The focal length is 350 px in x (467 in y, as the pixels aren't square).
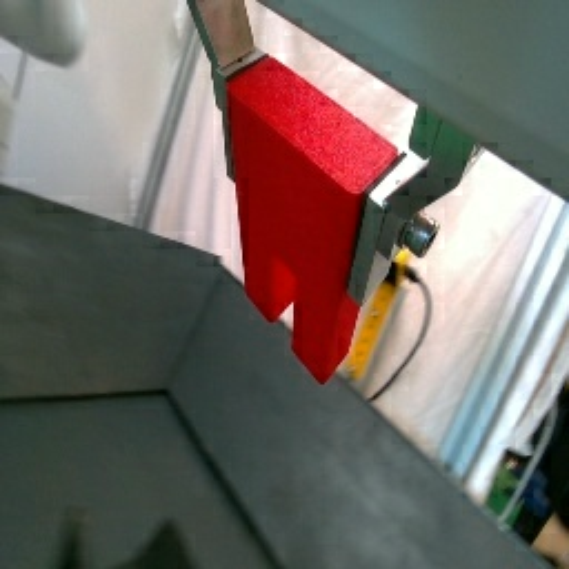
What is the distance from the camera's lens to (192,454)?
49.7 centimetres

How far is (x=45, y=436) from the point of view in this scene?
0.400 m

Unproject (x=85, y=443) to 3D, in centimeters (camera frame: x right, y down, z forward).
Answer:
(-23.4, 14.3, 42.0)

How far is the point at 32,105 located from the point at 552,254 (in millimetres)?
1080

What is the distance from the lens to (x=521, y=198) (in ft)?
1.674

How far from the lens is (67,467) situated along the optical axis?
1.255 ft

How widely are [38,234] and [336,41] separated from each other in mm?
509

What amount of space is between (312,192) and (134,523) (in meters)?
0.367

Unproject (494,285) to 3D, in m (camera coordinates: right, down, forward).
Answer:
(0.322, -0.001, 0.512)

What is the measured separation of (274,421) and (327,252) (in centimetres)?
40.9

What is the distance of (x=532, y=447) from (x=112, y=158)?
1.060 meters

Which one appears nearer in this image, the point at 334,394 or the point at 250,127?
the point at 250,127

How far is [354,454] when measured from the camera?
46.7 cm

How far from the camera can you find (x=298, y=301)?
6.51 inches

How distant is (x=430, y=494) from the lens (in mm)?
425

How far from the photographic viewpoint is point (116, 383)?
0.509 m

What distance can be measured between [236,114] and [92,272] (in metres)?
0.463

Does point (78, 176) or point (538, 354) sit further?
point (78, 176)

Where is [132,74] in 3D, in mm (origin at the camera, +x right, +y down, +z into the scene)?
(-402, -441, 954)

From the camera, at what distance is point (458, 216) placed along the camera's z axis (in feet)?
1.825

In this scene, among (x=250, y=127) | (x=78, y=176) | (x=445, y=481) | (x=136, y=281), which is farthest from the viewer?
(x=78, y=176)

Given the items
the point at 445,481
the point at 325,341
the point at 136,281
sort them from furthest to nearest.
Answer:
the point at 136,281 > the point at 445,481 > the point at 325,341

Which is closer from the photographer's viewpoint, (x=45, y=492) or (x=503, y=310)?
(x=45, y=492)
